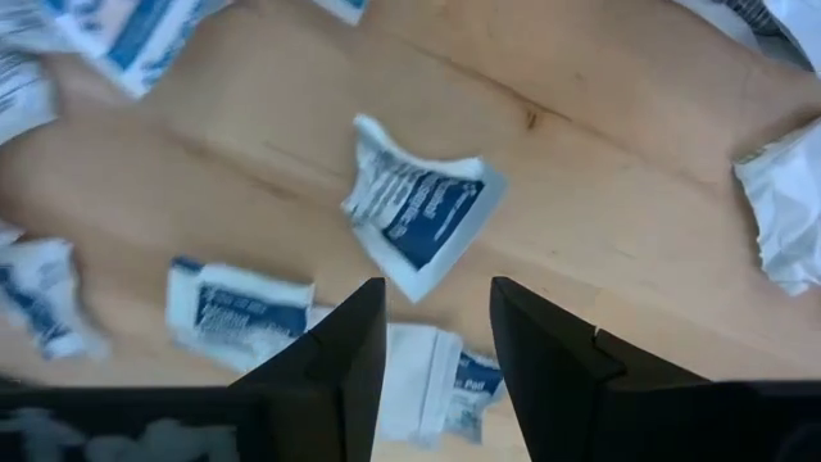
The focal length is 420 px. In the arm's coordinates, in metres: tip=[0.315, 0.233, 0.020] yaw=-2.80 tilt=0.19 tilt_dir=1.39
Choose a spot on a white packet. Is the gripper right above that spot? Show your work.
White packet: pixel (420, 204)
Spot straight below the gripper: (450, 250)
Offset right in the picture ≈ -0.009 m
Offset up in the picture ≈ 0.016 m
Picture right, in the arm's axes = (cos(yaw), sin(yaw)) = (cos(-2.80), sin(-2.80)) = (-0.942, -0.335)
Picture up, in the arm's axes = (-sin(yaw), cos(yaw)) = (0.335, -0.942)
Move = offset right × picture right + offset up × picture up = -0.009 × (-0.942, -0.335) + 0.016 × (0.335, -0.942) = (0.014, -0.012) m
New position = tip + move = (0.315, 0.233) + (0.014, -0.012) = (0.329, 0.221) m
Distance to move = √(0.014² + (-0.012)²) = 0.018 m
Lined up (within 0.02 m)? 0.018 < 0.02, so yes
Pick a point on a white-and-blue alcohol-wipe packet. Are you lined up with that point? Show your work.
White-and-blue alcohol-wipe packet: pixel (235, 309)
Spot straight below the gripper: (450, 250)
Offset right in the picture ≈ -0.071 m
Offset up in the picture ≈ -0.024 m
Picture right, in the arm's axes = (cos(yaw), sin(yaw)) = (cos(-2.80), sin(-2.80)) = (-0.942, -0.335)
Picture up, in the arm's axes = (-sin(yaw), cos(yaw)) = (0.335, -0.942)
Move = offset right × picture right + offset up × picture up = -0.071 × (-0.942, -0.335) + (-0.024) × (0.335, -0.942) = (0.059, 0.046) m
New position = tip + move = (0.315, 0.233) + (0.059, 0.046) = (0.374, 0.279) m
Distance to move = √(0.059² + 0.046²) = 0.075 m
Lined up (within 0.02 m)? 0.075 ≥ 0.02, so no
